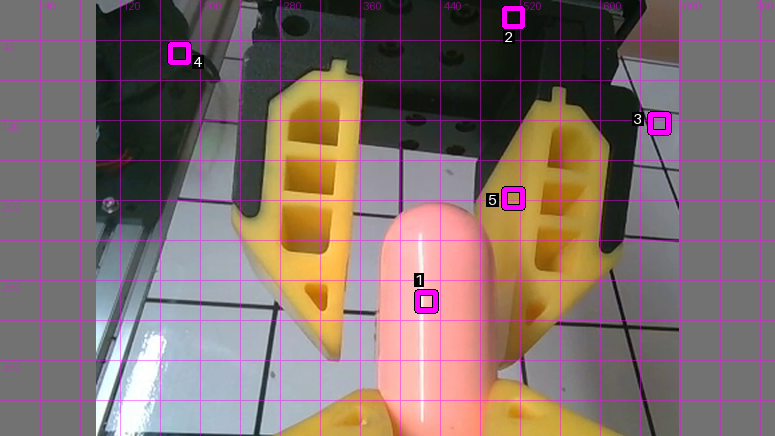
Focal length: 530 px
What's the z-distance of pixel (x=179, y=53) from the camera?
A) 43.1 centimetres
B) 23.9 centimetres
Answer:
A) 43.1 centimetres
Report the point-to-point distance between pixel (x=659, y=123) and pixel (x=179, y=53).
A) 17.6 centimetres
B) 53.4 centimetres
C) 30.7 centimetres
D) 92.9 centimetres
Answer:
B) 53.4 centimetres
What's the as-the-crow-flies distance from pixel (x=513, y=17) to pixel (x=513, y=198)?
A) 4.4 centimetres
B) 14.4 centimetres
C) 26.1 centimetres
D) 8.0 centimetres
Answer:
A) 4.4 centimetres
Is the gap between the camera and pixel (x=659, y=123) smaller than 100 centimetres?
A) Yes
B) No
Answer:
A) Yes
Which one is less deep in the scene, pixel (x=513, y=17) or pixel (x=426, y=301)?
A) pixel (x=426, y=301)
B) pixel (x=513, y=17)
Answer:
A) pixel (x=426, y=301)
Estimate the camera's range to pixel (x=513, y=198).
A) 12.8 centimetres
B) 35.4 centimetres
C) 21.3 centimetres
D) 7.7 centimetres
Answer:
A) 12.8 centimetres
